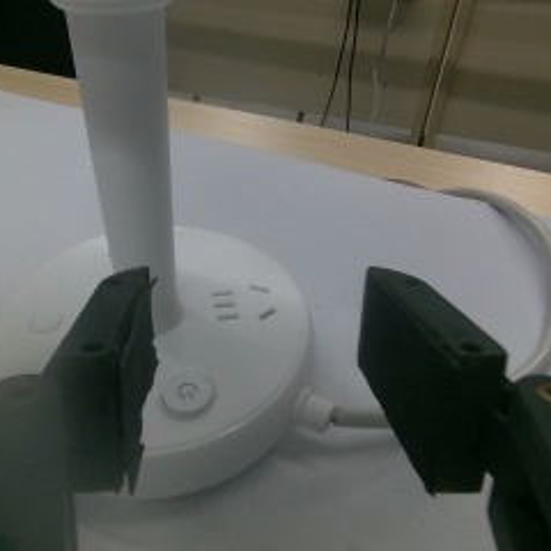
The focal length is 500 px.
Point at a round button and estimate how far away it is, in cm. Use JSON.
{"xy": [187, 386], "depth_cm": 15.2}
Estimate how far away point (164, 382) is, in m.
0.157
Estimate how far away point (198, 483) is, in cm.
14.8
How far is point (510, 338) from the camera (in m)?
0.209
